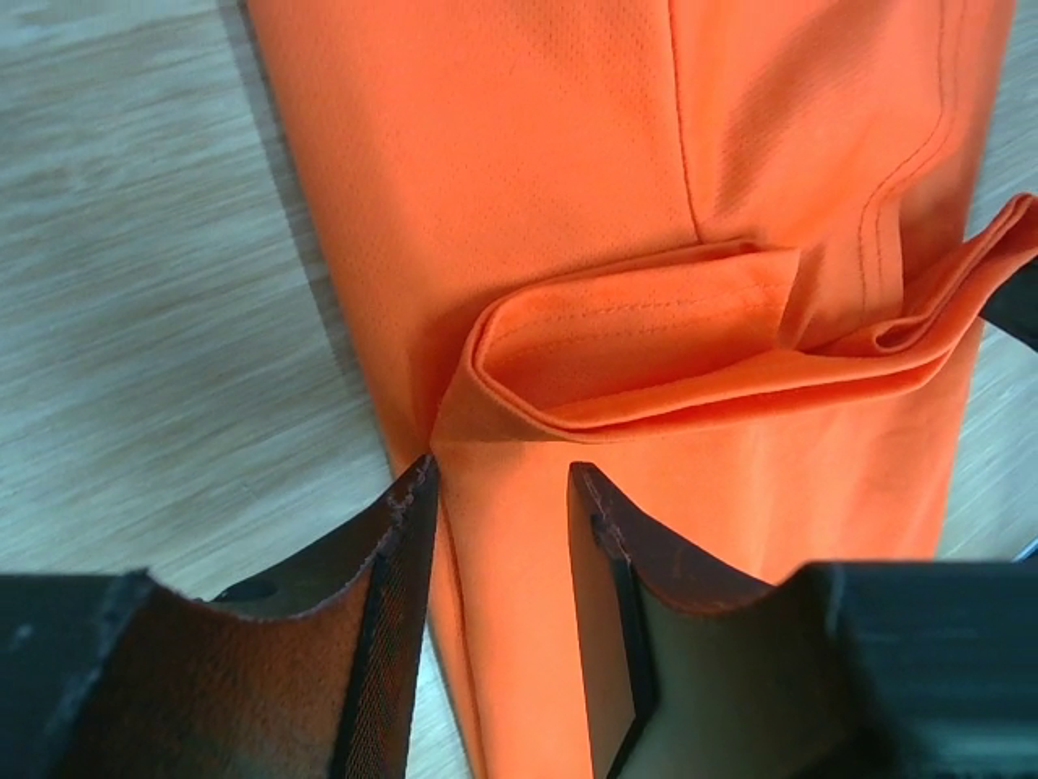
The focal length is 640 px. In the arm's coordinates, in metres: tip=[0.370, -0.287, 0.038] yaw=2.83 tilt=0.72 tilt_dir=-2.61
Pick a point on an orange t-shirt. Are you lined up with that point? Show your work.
Orange t-shirt: pixel (639, 239)
Going straight down, the gripper lands at: (482, 451)
Error right in the picture ≈ 0.046 m
Error up in the picture ≈ 0.049 m
Picture right, in the arm's axes = (cos(yaw), sin(yaw)) = (cos(2.83), sin(2.83)) = (-0.952, 0.307)
Picture up, in the arm's axes = (-sin(yaw), cos(yaw)) = (-0.307, -0.952)
Move = error right × picture right + error up × picture up = 0.046 × (-0.952, 0.307) + 0.049 × (-0.307, -0.952) = (-0.059, -0.033) m
Target = tip + move = (0.370, -0.287) + (-0.059, -0.033) = (0.311, -0.320) m
Length of the move = √((-0.059)² + (-0.033)²) = 0.068 m
Lined up (within 0.02 m)? 0.068 ≥ 0.02, so no
